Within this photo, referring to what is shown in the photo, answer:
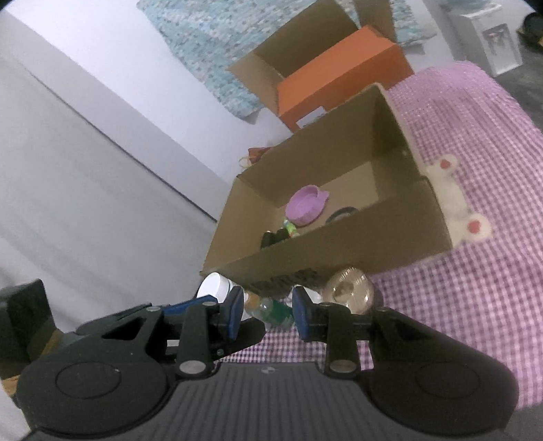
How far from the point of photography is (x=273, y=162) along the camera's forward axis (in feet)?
1.467

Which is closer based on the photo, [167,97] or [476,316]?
[476,316]

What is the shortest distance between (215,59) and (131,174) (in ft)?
2.666

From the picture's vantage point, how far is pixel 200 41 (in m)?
1.185

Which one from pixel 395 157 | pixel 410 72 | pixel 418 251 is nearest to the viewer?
pixel 418 251

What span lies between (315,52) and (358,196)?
0.838 m

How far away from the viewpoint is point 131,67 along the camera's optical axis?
0.990 meters

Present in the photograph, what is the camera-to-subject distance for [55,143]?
2.941ft

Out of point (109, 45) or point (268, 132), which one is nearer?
point (109, 45)

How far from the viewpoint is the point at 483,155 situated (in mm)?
241

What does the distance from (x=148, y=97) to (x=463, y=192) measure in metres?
1.258

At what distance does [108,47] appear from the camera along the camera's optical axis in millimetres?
891

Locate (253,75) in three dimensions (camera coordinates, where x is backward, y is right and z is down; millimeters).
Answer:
(-755, -56, -481)

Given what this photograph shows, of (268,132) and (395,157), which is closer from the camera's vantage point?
(395,157)

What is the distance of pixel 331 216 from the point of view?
37.0 centimetres

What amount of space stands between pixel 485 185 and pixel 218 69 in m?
1.512

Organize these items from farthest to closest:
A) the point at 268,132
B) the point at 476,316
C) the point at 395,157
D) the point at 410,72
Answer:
the point at 268,132 > the point at 410,72 > the point at 395,157 > the point at 476,316

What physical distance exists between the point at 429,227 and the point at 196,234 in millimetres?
1333

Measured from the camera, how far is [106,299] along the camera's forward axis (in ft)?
3.102

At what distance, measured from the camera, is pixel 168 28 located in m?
1.117

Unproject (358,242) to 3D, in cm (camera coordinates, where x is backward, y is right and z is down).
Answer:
(-23.6, 8.3, 2.1)

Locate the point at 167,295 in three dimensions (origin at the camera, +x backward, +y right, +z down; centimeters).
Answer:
(-120.3, -53.1, 38.1)

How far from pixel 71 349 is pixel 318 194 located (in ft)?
1.289
